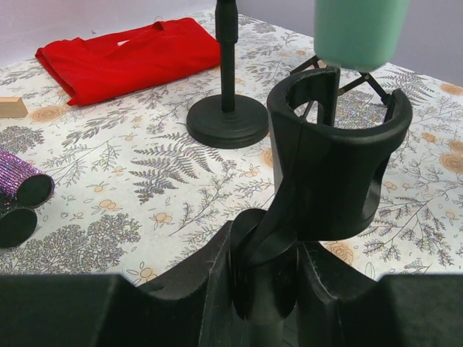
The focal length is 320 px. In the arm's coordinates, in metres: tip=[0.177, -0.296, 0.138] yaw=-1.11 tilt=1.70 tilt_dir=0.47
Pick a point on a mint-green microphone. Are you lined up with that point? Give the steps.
Mint-green microphone: at (357, 24)
Spot straight below the gripper: (266, 224)
Error right in the picture ≈ 0.015 m
Error up in the picture ≈ -0.021 m (as if seen from straight overhead; perspective puts the point's pixel above the landing spot)
Picture right, in the arm's axes = (cos(yaw), sin(yaw)) = (cos(-1.11), sin(-1.11)) = (0.445, -0.896)
Picture up, in the arm's axes = (-sin(yaw), cos(yaw)) = (0.896, 0.445)
Move = error right × picture right + error up × picture up = 0.015 × (0.445, -0.896) + (-0.021) × (0.896, 0.445) = (-0.012, -0.023) m
Goal = tip + move = (0.177, -0.296) + (-0.012, -0.023) = (0.165, -0.319) m
Length of the move = √((-0.012)² + (-0.023)²) = 0.026 m
Lined up (within 0.02 m)? 0.026 ≥ 0.02, so no
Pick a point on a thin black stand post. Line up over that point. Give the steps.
Thin black stand post: at (226, 122)
Spot straight below the gripper: (266, 224)
Error right in the picture ≈ -0.045 m
Error up in the picture ≈ 0.253 m
Picture right, in the arm's axes = (cos(yaw), sin(yaw)) = (cos(-1.11), sin(-1.11)) = (0.445, -0.896)
Picture up, in the arm's axes = (-sin(yaw), cos(yaw)) = (0.896, 0.445)
Move = error right × picture right + error up × picture up = -0.045 × (0.445, -0.896) + 0.253 × (0.896, 0.445) = (0.207, 0.153) m
Goal = tip + move = (0.177, -0.296) + (0.207, 0.153) = (0.384, -0.143) m
Length of the move = √(0.207² + 0.153²) = 0.257 m
Lined up already (within 0.02 m)? 0.257 ≥ 0.02, so no
